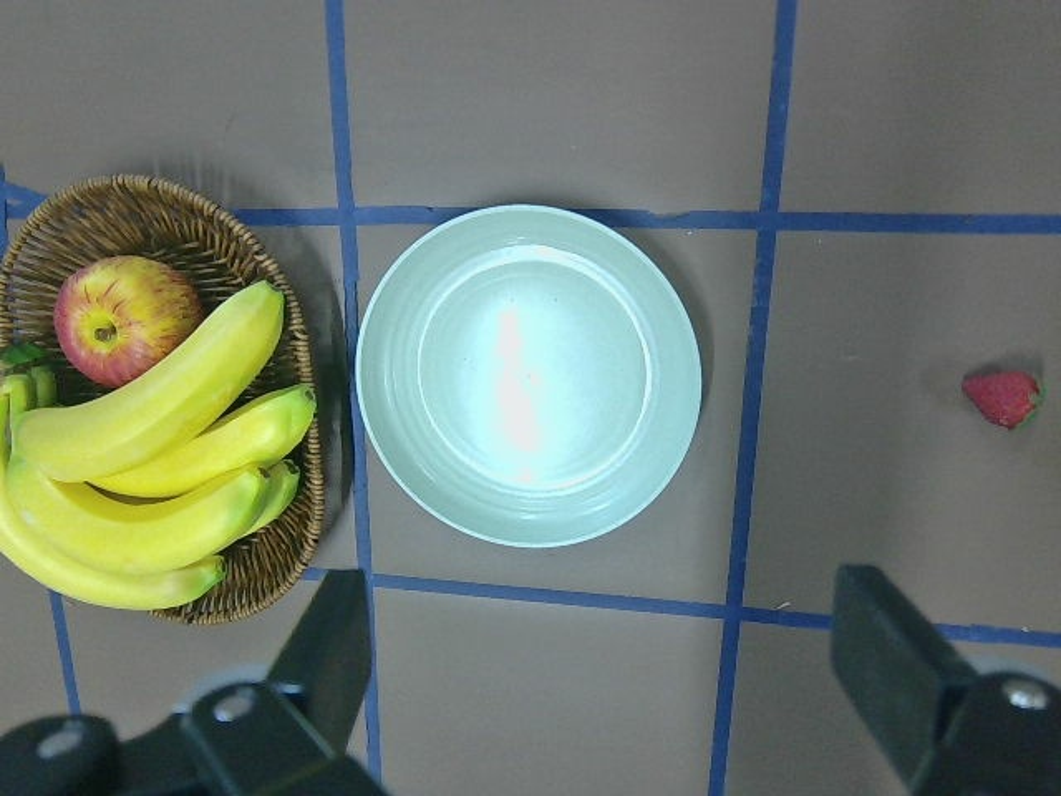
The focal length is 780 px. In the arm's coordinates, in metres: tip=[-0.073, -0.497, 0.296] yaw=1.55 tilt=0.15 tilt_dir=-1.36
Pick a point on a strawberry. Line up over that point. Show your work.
Strawberry: at (1007, 397)
Spot straight below the gripper: (648, 344)
Offset right in the picture: about 0.182 m
Offset up in the picture: about -0.023 m
Picture right, in the arm's axes = (cos(yaw), sin(yaw)) = (cos(1.55), sin(1.55)) = (0.021, 1.000)
Picture up, in the arm's axes = (-sin(yaw), cos(yaw)) = (-1.000, 0.021)
Move = offset right * picture right + offset up * picture up = 0.182 * (0.021, 1.000) + (-0.023) * (-1.000, 0.021) = (0.027, 0.182) m
Goal = tip + move = (-0.073, -0.497) + (0.027, 0.182) = (-0.046, -0.315) m
Distance to move = sqrt(0.027^2 + 0.182^2) = 0.184 m
Lined up before the move (within 0.02 m)? 0.184 >= 0.02, so no
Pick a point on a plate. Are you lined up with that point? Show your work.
Plate: at (528, 368)
Spot straight below the gripper: (648, 344)
Offset right in the picture: about -0.071 m
Offset up in the picture: about -0.016 m
Picture right, in the arm's axes = (cos(yaw), sin(yaw)) = (cos(1.55), sin(1.55)) = (0.021, 1.000)
Picture up, in the arm's axes = (-sin(yaw), cos(yaw)) = (-1.000, 0.021)
Move = offset right * picture right + offset up * picture up = -0.071 * (0.021, 1.000) + (-0.016) * (-1.000, 0.021) = (0.015, -0.071) m
Goal = tip + move = (-0.073, -0.497) + (0.015, -0.071) = (-0.058, -0.568) m
Distance to move = sqrt(0.015^2 + (-0.071)^2) = 0.073 m
Lined up (within 0.02 m)? 0.073 >= 0.02, so no
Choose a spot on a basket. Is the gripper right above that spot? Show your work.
Basket: at (123, 214)
Spot straight below the gripper: (648, 344)
Offset right in the picture: about -0.305 m
Offset up in the picture: about 0.076 m
Picture right, in the arm's axes = (cos(yaw), sin(yaw)) = (cos(1.55), sin(1.55)) = (0.021, 1.000)
Picture up, in the arm's axes = (-sin(yaw), cos(yaw)) = (-1.000, 0.021)
Move = offset right * picture right + offset up * picture up = -0.305 * (0.021, 1.000) + 0.076 * (-1.000, 0.021) = (-0.082, -0.303) m
Goal = tip + move = (-0.073, -0.497) + (-0.082, -0.303) = (-0.155, -0.800) m
Distance to move = sqrt((-0.082)^2 + (-0.303)^2) = 0.314 m
Lined up (within 0.02 m)? 0.314 >= 0.02, so no
